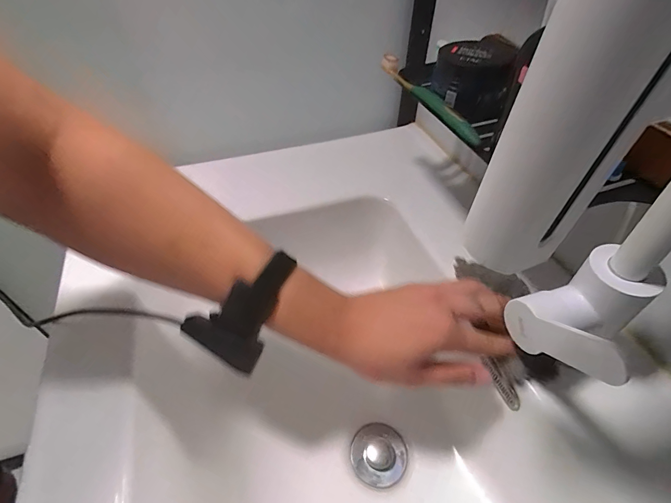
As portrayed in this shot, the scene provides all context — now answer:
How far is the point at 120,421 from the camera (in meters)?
0.295

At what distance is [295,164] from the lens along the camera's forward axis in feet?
1.780

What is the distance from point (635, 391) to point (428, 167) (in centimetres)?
34.9

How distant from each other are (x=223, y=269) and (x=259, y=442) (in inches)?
8.56

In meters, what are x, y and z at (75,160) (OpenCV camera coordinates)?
(-0.167, -0.059, 0.237)

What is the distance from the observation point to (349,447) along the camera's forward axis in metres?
0.409

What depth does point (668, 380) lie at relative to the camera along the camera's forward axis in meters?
0.303

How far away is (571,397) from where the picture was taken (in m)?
0.303

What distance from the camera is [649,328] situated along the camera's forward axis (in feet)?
1.029

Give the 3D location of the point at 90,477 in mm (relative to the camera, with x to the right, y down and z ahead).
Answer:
(-179, 165, 269)

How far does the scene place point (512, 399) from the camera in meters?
0.325

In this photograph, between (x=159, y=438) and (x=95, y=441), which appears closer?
(x=95, y=441)

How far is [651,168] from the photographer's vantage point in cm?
27.6

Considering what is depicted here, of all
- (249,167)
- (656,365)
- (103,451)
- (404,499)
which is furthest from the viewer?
(249,167)

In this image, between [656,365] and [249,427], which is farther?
[249,427]

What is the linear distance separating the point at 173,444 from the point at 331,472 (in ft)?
0.531

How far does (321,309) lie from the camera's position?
0.307 metres

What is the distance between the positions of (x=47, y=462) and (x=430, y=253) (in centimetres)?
38.9

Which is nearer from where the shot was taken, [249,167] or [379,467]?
[379,467]

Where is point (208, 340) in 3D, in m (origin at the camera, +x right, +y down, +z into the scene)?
(-0.106, 0.074, 0.308)

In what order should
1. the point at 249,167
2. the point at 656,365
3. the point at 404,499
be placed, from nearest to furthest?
1. the point at 656,365
2. the point at 404,499
3. the point at 249,167

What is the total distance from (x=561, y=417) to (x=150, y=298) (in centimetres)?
39.2

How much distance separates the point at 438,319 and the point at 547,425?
0.126m
